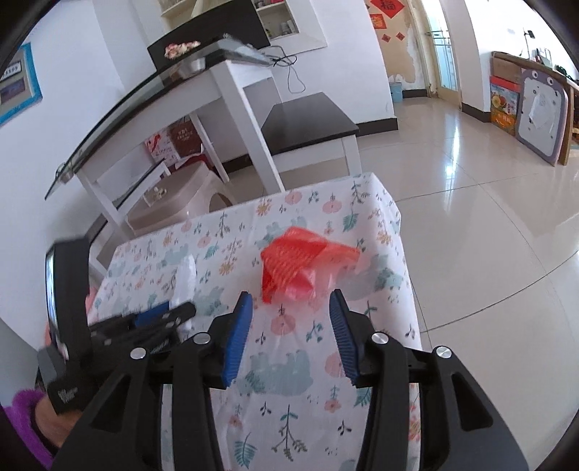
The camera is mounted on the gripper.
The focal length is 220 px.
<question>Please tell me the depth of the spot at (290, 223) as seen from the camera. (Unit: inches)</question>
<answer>About 10.6 inches from the camera.</answer>
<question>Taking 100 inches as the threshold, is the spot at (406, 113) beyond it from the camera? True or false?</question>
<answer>false</answer>
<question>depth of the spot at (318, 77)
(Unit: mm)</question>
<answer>1235 millimetres or so.</answer>
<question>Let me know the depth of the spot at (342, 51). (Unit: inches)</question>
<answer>43.4 inches from the camera.</answer>
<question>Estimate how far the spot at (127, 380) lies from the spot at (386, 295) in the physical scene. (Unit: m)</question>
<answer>~0.172 metres</answer>
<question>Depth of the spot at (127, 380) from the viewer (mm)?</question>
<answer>49 millimetres or so.</answer>
